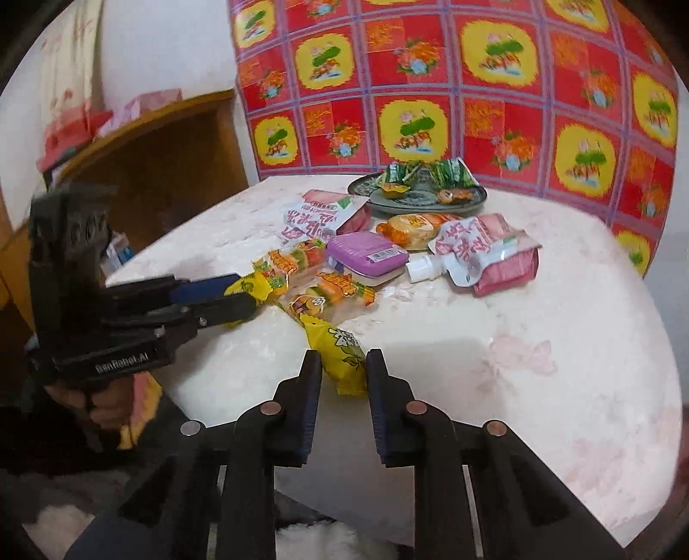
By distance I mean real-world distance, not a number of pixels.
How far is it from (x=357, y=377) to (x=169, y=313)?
4.44 inches

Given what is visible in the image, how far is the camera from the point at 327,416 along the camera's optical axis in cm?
11.6

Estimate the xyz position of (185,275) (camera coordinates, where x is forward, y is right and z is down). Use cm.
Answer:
(23.9, -16.6, -1.3)

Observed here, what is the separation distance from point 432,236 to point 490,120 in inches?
10.51

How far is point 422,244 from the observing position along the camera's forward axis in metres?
0.21

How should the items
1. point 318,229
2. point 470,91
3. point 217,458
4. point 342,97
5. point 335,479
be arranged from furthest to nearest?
point 342,97, point 470,91, point 318,229, point 335,479, point 217,458

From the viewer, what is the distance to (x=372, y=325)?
15.9cm

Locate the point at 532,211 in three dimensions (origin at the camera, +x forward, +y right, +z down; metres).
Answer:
(0.264, 0.239, -0.098)

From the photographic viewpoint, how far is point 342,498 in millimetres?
84

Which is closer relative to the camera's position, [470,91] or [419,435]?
[419,435]

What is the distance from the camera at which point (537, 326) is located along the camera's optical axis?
0.440 feet

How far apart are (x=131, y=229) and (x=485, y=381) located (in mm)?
890

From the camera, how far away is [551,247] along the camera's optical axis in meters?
0.20

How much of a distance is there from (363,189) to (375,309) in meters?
0.22

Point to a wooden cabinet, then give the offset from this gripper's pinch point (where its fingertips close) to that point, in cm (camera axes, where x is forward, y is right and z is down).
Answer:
[164,164], offset (45.7, -53.7, -40.5)

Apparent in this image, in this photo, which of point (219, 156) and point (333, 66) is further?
point (219, 156)

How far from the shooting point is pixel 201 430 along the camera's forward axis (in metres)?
0.06

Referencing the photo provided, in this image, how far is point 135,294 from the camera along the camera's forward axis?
0.15 meters
